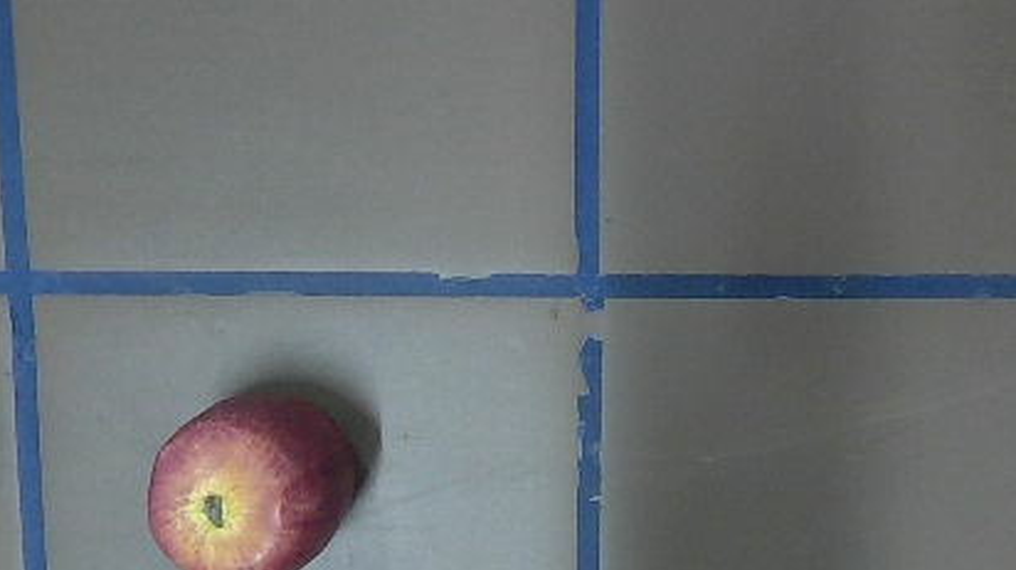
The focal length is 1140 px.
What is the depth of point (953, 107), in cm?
46.6
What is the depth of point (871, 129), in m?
0.468
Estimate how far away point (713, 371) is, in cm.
48.2
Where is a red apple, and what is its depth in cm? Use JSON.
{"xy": [255, 484], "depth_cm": 42.3}
